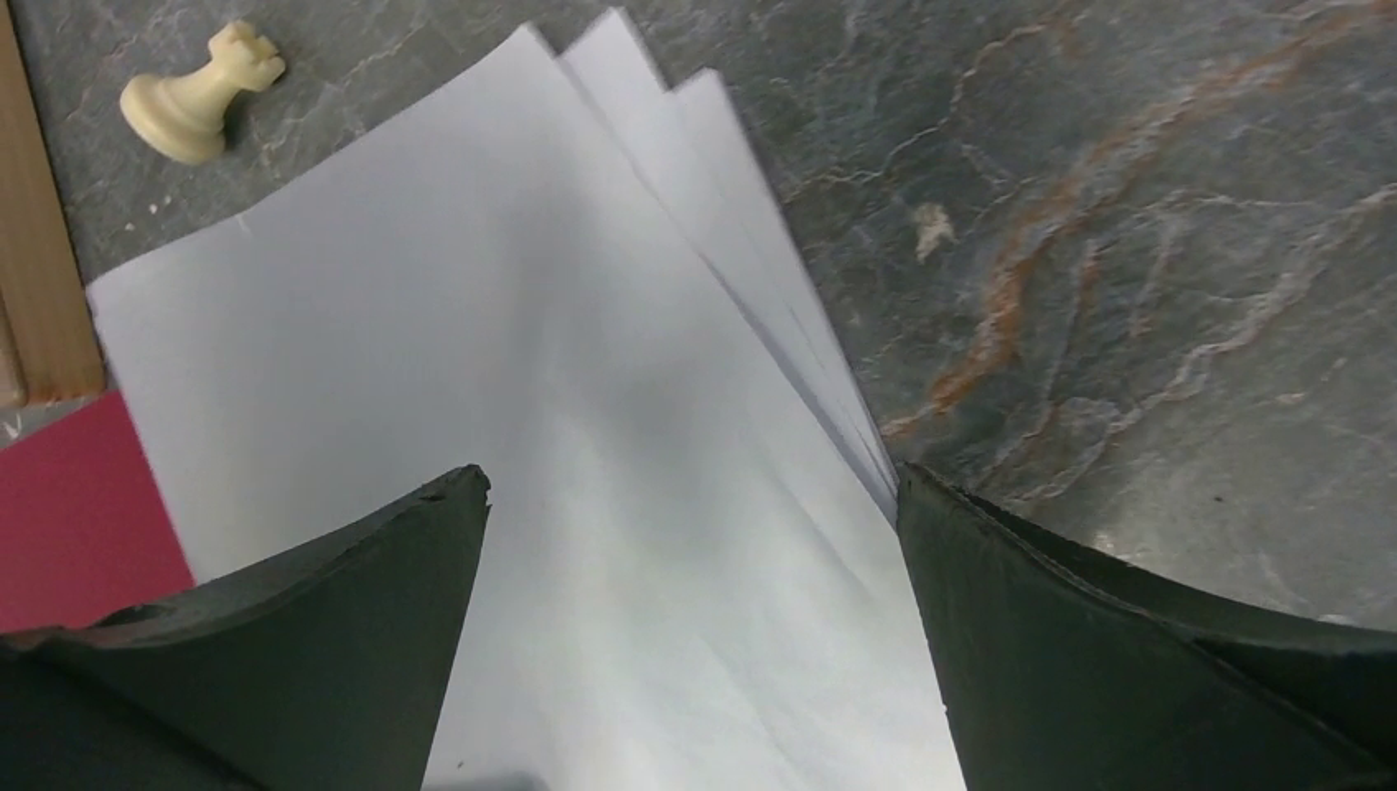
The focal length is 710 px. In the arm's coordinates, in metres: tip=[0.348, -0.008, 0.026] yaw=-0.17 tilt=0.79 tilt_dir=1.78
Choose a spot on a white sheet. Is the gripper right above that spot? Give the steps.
White sheet: pixel (458, 308)
Going straight down, the gripper lands at: (717, 460)
Offset right in the image ≈ -0.070 m
Offset up in the image ≈ 0.034 m
Image right, in the arm's axes = (cos(yaw), sin(yaw)) = (cos(-0.17), sin(-0.17)) = (0.986, -0.169)
Image up, in the arm's axes = (-sin(yaw), cos(yaw)) = (0.169, 0.986)
Move = offset right · image right + offset up · image up = -0.070 · (0.986, -0.169) + 0.034 · (0.169, 0.986) = (-0.063, 0.045) m
New position = tip + move = (0.348, -0.008) + (-0.063, 0.045) = (0.285, 0.037) m
Length of the move = √((-0.063)² + 0.045²) = 0.077 m
Lined up (within 0.02 m)? 0.077 ≥ 0.02, so no
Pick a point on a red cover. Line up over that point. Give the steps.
Red cover: pixel (89, 544)
Going straight down, the gripper lands at: (717, 460)
Offset right in the image ≈ -0.246 m
Offset up in the image ≈ -0.053 m
Image right, in the arm's axes = (cos(yaw), sin(yaw)) = (cos(-0.17), sin(-0.17)) = (0.986, -0.169)
Image up, in the arm's axes = (-sin(yaw), cos(yaw)) = (0.169, 0.986)
Move = offset right · image right + offset up · image up = -0.246 · (0.986, -0.169) + (-0.053) · (0.169, 0.986) = (-0.252, -0.011) m
New position = tip + move = (0.348, -0.008) + (-0.252, -0.011) = (0.096, -0.019) m
Length of the move = √((-0.252)² + (-0.011)²) = 0.252 m
Lined up before moving (within 0.02 m)? 0.252 ≥ 0.02, so no
